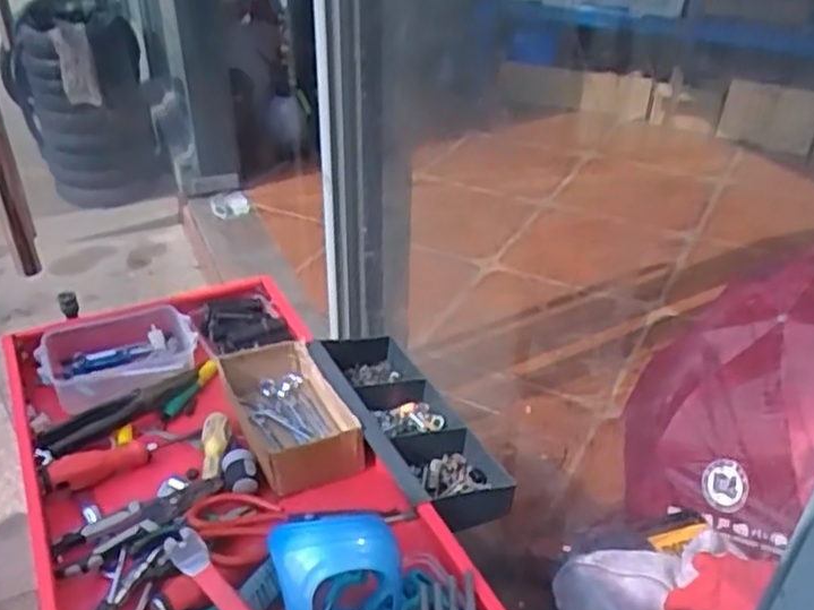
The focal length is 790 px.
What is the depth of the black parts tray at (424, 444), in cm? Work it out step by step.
Edges: (331, 340), (489, 522)
Physical size ≈ 27.6 cm
Size in the image = √((489 - 331)² + (522 - 340)²) = 241 px
Depth = focal length · physical size / size in the image = 790 · 27.6 / 241 = 90.5 cm
